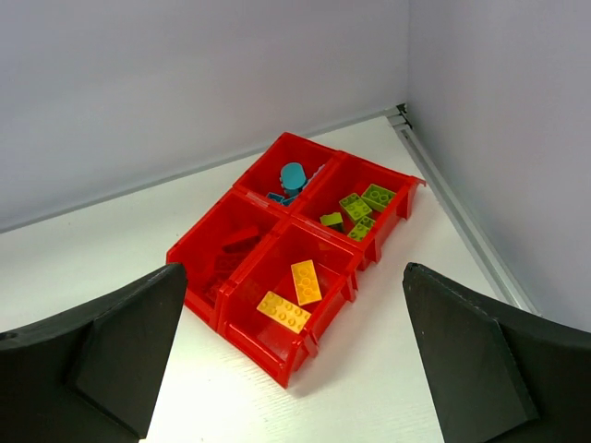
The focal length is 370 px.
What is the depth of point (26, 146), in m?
0.659
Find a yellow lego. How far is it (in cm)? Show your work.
Location: (302, 271)
Edge pixels: (300, 263), (310, 302)
Size in pixels = √((310 - 300)² + (302 - 263)²) = 40 px
Real size ≈ 5.9 cm
Depth = focal length · real size / size in pixels = 370 · 5.9 / 40 = 54.6 cm
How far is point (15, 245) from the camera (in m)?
0.715
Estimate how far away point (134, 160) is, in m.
0.728
